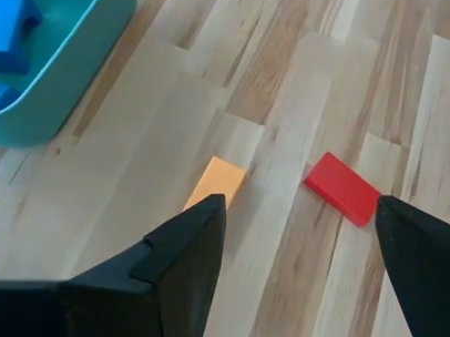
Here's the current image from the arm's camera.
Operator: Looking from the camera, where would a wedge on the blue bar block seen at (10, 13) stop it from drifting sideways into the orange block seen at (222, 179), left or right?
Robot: right
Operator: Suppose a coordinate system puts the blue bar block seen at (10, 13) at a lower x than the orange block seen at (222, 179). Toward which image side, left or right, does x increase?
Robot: right
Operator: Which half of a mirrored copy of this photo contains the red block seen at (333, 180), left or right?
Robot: left
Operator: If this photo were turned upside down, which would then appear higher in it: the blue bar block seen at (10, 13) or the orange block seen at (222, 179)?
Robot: the orange block
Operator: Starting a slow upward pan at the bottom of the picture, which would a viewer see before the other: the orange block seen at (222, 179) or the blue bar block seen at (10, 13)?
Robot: the orange block
